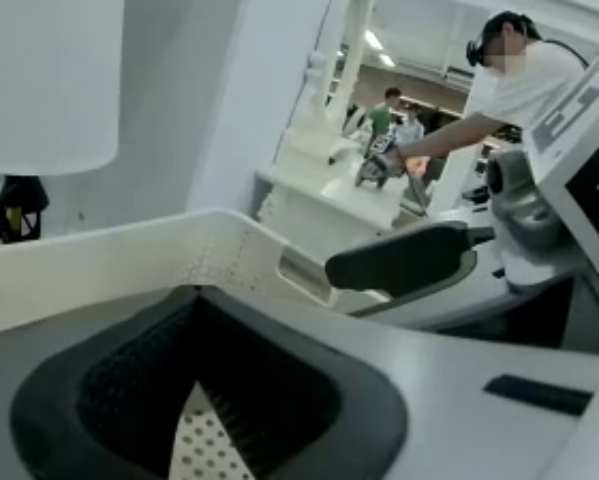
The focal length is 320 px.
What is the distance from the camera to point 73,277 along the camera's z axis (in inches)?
9.17

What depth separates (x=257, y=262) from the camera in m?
0.372

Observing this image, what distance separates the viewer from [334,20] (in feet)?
3.442

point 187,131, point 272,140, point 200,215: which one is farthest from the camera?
point 272,140

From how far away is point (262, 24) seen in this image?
2.303 ft

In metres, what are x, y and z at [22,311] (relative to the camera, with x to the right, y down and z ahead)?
(-0.206, 0.074, 0.203)

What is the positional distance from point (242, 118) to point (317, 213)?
411 mm

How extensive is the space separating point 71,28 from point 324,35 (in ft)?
3.786

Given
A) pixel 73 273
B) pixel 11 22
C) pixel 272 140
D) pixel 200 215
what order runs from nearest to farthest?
pixel 11 22 < pixel 73 273 < pixel 200 215 < pixel 272 140

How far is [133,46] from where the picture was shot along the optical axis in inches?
11.72

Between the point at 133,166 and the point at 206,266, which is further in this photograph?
the point at 206,266

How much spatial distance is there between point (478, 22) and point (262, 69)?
428.3cm

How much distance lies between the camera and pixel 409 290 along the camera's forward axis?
0.732 ft

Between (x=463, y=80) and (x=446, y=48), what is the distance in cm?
72.0

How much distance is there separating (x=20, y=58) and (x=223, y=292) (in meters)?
0.163

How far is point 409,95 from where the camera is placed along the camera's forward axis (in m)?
5.231

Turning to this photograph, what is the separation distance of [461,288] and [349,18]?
171.3 cm

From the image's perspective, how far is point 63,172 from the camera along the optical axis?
16.1 centimetres

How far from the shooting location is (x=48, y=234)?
0.402 metres

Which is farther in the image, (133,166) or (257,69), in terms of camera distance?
(257,69)

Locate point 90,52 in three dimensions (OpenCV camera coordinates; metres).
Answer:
(-0.124, -0.110, 0.144)

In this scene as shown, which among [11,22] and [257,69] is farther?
[257,69]

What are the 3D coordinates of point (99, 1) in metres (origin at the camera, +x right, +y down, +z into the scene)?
(-0.116, -0.141, 0.132)
